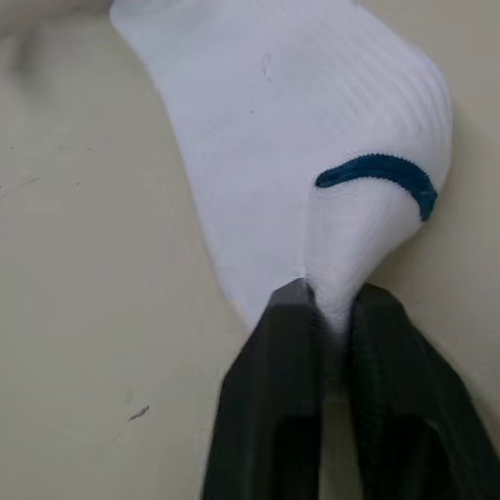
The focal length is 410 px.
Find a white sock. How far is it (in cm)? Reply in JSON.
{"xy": [281, 91], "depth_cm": 13.7}
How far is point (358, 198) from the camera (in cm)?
8.8
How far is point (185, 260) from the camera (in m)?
0.118
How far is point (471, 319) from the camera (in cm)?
9.4
